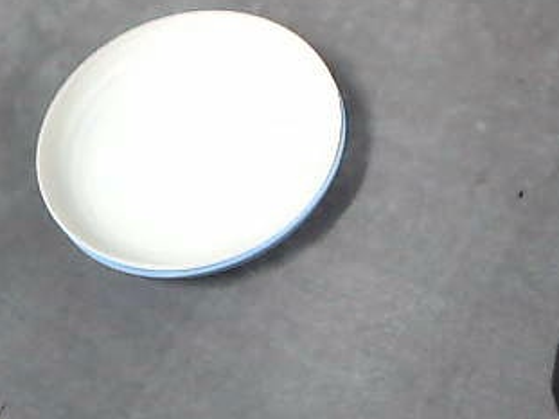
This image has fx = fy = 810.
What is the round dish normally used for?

It is normally used for holding or serving food.

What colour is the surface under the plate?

The surface is grey.

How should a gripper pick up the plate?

Grip it gently by the rim.

What distance is there between the white plate at (189, 139) and the surface at (162, 49)?

Around 0.086 m.

